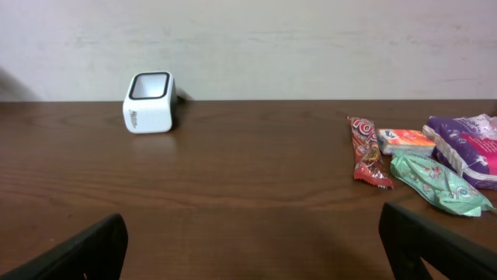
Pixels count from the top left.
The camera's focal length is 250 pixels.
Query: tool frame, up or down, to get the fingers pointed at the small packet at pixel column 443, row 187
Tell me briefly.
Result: Move the gripper down.
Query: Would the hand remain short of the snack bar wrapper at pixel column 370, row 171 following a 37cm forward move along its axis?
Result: No.
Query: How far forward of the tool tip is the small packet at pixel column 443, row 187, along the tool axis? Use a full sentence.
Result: The forward distance from the fingertips along the tool axis to the small packet at pixel column 443, row 187 is 7.0in.
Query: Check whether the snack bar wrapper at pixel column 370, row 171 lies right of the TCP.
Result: Yes.
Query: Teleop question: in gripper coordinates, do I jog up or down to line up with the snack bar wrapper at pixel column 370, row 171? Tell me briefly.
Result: It's down.
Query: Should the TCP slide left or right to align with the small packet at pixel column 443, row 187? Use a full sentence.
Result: To reach the small packet at pixel column 443, row 187, the hand has to go right.
